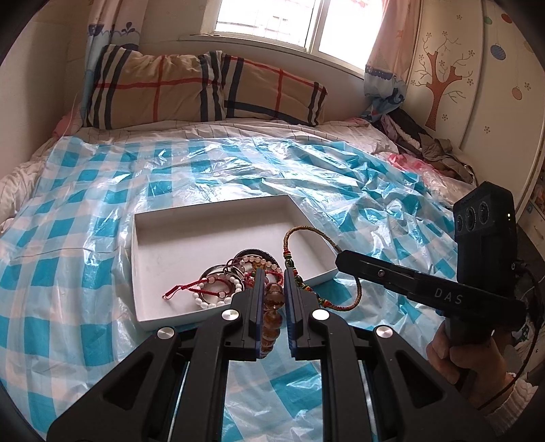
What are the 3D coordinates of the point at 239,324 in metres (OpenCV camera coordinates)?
(-0.012, 0.041, 0.076)

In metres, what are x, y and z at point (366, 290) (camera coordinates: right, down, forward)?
(0.152, 0.109, 0.297)

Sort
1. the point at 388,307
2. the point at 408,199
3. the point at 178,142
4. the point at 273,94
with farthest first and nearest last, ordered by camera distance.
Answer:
the point at 273,94 → the point at 178,142 → the point at 408,199 → the point at 388,307

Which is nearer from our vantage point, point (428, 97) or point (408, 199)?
point (408, 199)

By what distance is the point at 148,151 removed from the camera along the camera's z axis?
56.4 centimetres

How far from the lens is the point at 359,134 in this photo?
104.2 centimetres

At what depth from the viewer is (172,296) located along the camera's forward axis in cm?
24.3

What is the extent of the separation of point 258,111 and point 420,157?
1.008m

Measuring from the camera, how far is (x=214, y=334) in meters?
0.067

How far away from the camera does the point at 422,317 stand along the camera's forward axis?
255mm

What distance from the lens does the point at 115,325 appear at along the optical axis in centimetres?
18.1

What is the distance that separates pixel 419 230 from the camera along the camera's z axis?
17.39 inches

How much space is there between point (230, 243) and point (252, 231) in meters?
0.052

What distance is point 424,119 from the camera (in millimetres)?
1185

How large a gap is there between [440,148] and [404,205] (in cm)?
90.9

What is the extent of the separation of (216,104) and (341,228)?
767mm

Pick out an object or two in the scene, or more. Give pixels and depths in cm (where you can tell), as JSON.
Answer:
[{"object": "bracelet", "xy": [272, 306]}, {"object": "checked plastic sheet", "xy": [68, 272]}, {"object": "white tray", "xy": [190, 218], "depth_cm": 34.7}]

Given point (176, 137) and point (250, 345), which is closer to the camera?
point (250, 345)
